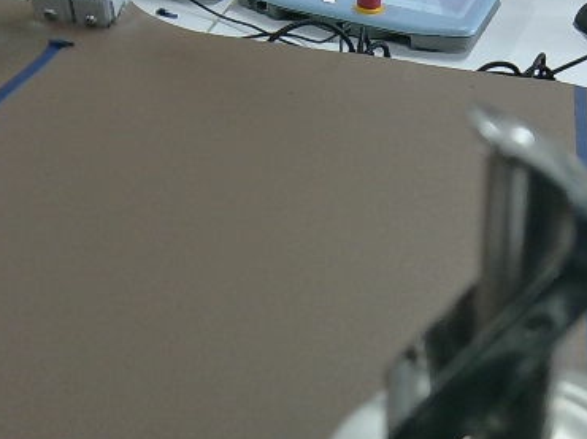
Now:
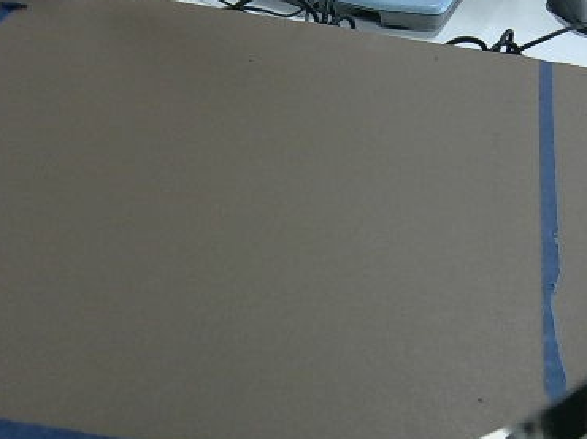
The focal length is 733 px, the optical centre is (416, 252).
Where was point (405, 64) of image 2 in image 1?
[441, 92]
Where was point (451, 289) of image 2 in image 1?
hidden
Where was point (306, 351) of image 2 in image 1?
[360, 387]
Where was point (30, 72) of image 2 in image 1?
[81, 110]
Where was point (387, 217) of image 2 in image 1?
[432, 250]
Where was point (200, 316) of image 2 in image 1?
[256, 353]
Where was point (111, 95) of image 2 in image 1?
[159, 132]
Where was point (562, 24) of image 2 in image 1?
out of view
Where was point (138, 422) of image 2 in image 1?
out of view
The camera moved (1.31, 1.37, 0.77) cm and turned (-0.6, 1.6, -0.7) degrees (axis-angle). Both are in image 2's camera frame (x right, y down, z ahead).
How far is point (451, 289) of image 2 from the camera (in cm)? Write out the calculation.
In image 1: hidden, so can't triangulate
Depth ≈ 37.2 cm
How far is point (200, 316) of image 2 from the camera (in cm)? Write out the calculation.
In image 1: (256, 353)
Lens distortion: small
With the camera's turn undone = (256, 353) rotated by (0.6, -1.6, 0.7) degrees = (233, 344)
Shift in x = 233 − 200 = 33 px
Pixels from centre = 233 − 416 = -183 px
Depth = (focal length × move right − pixels from centre × move ahead) ÷ shift = (733 × 1.31 − (-183) × 0.77) ÷ 33 = (960.23 − (-140.91)) ÷ 33 = 1101.14 ÷ 33 = 33.4 cm
